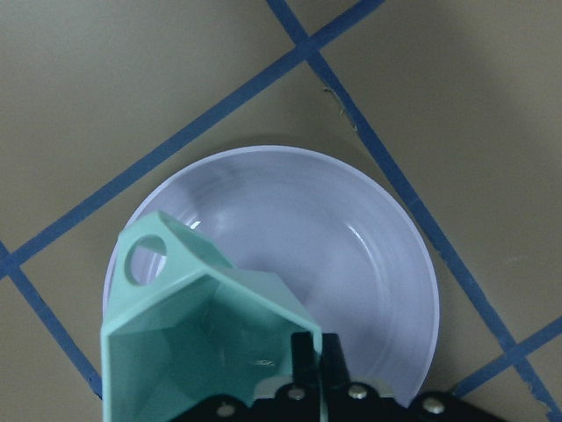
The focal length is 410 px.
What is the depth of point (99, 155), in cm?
26.3
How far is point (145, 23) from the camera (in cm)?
25.6
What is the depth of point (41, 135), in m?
0.26
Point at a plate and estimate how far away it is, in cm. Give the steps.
Location: (291, 213)
Endpoints: (193, 163), (438, 329)
Apparent size = sqrt((438 - 193)**2 + (329 - 163)**2) = 296 px
Actual size ~ 17.3 cm
Depth = focal length * actual size / apparent size = 410 * 17.3 / 296 = 24.0 cm
